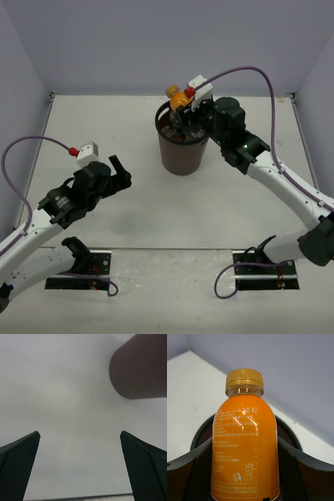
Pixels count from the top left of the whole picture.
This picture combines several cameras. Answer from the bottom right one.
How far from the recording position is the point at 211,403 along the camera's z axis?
0.565 metres

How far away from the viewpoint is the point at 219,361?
26.96 inches

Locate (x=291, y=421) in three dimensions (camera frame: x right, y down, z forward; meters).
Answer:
(0.175, 0.019, 0.597)

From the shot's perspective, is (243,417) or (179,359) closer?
(243,417)

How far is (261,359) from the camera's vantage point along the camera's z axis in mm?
542

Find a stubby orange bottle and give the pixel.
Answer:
(245, 445)

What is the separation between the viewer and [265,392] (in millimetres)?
637

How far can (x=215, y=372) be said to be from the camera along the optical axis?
66.9cm

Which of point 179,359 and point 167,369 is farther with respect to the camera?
point 179,359

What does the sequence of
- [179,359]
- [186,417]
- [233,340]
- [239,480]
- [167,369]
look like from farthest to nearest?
[179,359] → [167,369] → [233,340] → [186,417] → [239,480]

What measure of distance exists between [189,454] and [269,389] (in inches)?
21.98

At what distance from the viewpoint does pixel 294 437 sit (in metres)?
0.264

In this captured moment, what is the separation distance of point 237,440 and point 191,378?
60.8 cm

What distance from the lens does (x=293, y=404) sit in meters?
0.592

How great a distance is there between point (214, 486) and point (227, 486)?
14mm

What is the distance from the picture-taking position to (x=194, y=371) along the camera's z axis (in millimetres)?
644

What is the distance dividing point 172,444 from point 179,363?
1.352ft

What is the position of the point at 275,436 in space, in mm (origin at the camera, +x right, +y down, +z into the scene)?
(22, 16, 121)
